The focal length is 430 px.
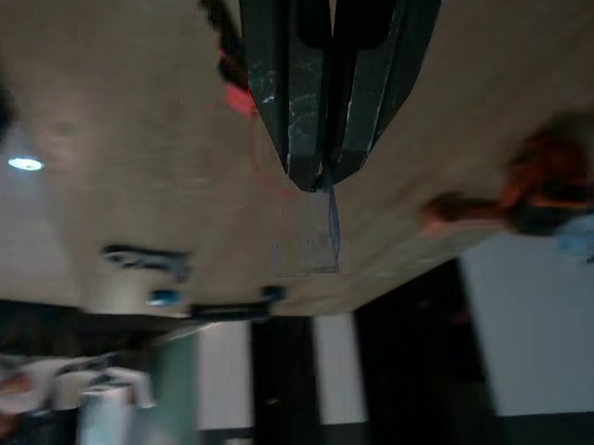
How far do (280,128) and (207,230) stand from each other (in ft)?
1.726

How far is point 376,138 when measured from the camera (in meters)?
0.082

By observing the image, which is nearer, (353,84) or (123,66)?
(353,84)

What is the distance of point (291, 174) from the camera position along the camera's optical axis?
9.9 cm

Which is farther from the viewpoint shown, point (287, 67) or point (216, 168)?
point (216, 168)

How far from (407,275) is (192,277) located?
41.9cm

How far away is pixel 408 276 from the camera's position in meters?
0.875

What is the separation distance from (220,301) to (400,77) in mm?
862

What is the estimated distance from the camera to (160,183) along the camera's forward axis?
46.1 centimetres

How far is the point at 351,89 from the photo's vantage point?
7.7 cm

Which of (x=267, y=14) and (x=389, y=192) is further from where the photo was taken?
(x=389, y=192)

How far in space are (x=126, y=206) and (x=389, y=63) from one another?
1.617 feet

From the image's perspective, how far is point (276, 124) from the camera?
77mm

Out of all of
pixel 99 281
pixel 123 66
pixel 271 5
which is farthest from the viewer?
pixel 99 281

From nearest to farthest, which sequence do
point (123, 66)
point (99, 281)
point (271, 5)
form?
point (271, 5)
point (123, 66)
point (99, 281)

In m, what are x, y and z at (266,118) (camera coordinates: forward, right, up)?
(0.078, -0.006, 0.019)

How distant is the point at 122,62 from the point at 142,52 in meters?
0.020

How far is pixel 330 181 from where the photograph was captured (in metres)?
0.096

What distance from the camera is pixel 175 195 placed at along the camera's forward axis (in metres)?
0.488

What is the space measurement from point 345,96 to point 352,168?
0.017 m

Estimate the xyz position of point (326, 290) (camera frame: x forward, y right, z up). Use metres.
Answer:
(0.898, 0.061, -0.141)

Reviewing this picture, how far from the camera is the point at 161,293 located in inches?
32.62

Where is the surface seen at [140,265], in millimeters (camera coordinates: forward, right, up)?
(704, -260, -72)
